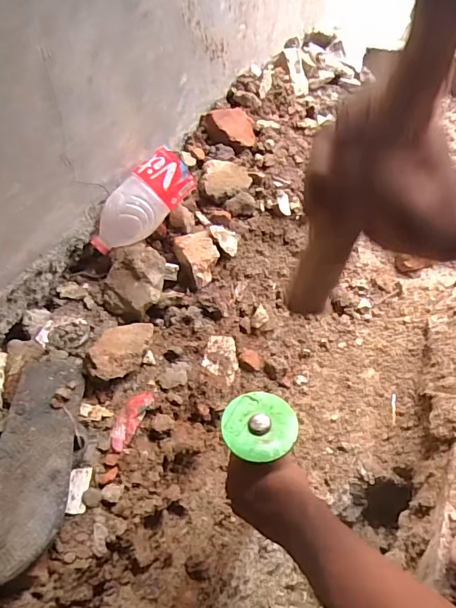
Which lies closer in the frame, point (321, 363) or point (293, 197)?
point (321, 363)

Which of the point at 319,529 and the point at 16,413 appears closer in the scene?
the point at 319,529

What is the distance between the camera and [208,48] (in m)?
0.90

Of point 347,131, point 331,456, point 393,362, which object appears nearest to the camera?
point 347,131

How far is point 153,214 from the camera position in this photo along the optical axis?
74.4 cm

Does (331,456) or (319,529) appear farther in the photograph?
(331,456)

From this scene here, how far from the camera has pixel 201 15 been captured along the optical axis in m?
0.83

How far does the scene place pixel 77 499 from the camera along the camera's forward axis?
1.772 feet

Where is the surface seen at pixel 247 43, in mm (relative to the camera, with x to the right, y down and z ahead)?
(45, -612, 1066)

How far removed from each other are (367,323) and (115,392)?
500mm

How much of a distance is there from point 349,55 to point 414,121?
264.5 centimetres

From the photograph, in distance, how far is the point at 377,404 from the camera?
756 millimetres

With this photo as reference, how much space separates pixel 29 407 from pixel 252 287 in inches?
17.22

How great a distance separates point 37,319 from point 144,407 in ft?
0.75

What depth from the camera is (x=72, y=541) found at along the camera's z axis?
0.52 metres

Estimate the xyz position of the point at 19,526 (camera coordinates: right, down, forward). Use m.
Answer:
(-0.225, 0.241, 0.492)

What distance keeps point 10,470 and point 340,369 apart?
546 mm

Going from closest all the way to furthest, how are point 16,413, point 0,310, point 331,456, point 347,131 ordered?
point 347,131 → point 16,413 → point 0,310 → point 331,456

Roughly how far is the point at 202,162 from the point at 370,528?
72.7cm

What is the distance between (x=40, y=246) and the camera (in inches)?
25.69

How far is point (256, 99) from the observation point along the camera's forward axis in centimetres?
101.6

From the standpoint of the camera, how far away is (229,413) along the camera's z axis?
1.564ft

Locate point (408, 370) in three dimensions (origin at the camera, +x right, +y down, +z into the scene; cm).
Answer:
(31.3, 11.6, 78.8)
